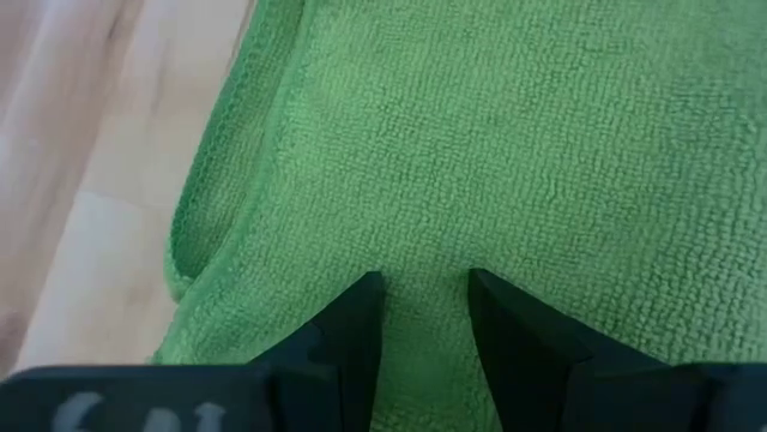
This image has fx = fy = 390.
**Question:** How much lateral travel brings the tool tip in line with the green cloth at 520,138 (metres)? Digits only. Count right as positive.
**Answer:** 0.034

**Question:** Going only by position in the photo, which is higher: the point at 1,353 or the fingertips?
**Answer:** the fingertips

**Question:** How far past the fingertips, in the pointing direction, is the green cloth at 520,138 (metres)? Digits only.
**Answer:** 0.032

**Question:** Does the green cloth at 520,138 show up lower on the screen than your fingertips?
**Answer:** no

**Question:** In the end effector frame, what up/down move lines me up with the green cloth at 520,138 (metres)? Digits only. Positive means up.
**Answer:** 0.037

